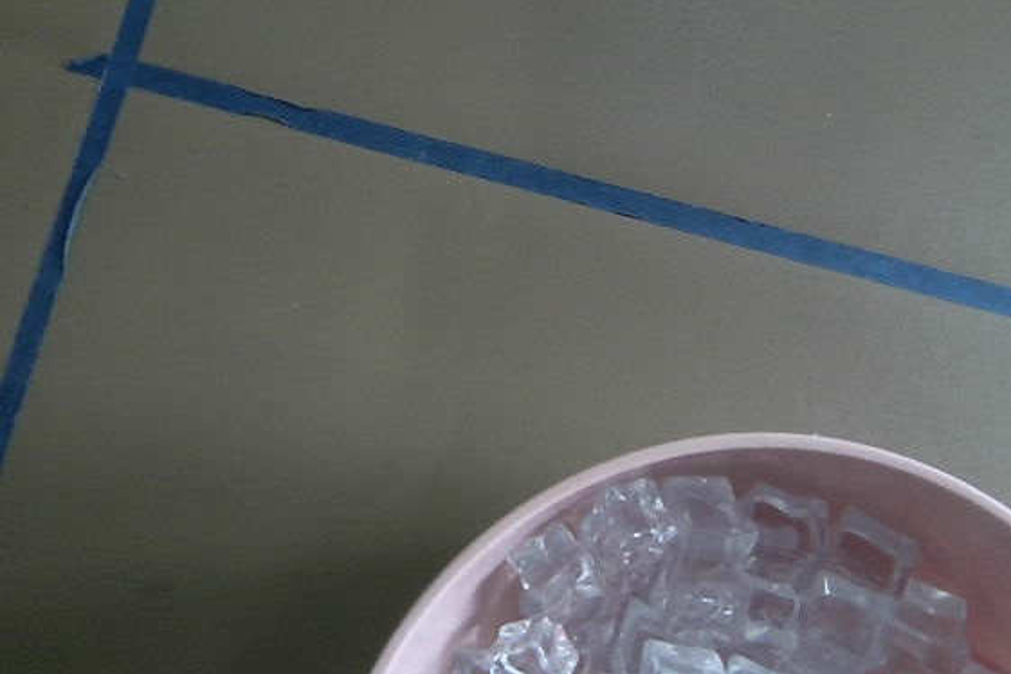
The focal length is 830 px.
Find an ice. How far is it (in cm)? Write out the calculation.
Position in the image: (871, 554)
Opposite edges: (831, 530), (908, 574)
Span in pixels = sqrt((908 - 831)^2 + (574 - 530)^2) = 89 px
Actual span: about 2.5 cm
Distance = focal length * actual span / span in pixels = 830 * 2.5 / 89 = 23.3 cm
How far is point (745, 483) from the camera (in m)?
0.232
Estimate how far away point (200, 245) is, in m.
0.297
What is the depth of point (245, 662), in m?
0.286
